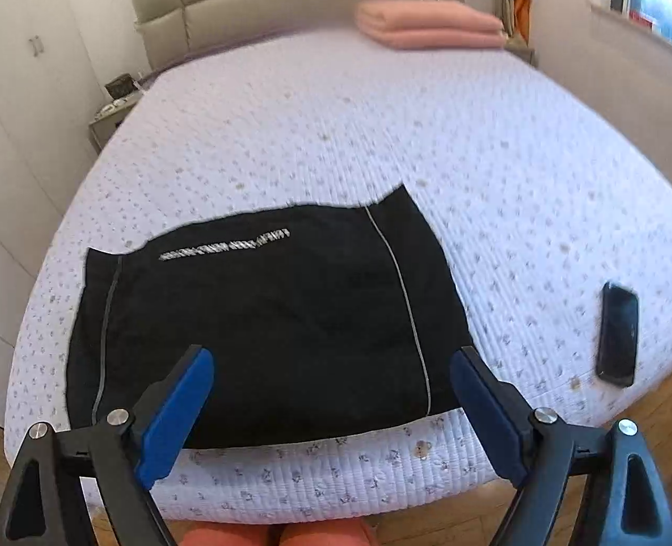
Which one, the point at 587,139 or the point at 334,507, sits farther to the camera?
the point at 587,139

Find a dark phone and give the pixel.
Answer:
[617, 333]

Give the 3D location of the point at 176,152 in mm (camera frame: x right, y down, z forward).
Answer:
(-392, -292, 685)

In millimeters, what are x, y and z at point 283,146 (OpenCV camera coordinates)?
(-111, -264, 638)

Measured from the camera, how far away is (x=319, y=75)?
0.883 m

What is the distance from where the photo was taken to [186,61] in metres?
1.134

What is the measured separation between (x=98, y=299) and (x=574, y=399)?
26.52 inches

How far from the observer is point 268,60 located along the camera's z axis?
1.051 m

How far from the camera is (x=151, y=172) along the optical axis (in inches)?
25.57

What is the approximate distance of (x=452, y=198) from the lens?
502mm

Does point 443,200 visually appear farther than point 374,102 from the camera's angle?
No

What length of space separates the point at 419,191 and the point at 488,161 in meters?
0.184

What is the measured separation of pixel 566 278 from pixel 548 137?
0.437m

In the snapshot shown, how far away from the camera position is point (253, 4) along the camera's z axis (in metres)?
1.008

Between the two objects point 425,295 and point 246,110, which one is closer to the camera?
point 425,295

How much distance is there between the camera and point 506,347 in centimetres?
34.9

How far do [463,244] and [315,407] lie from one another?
0.308 meters

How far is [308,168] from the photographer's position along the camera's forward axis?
583 mm
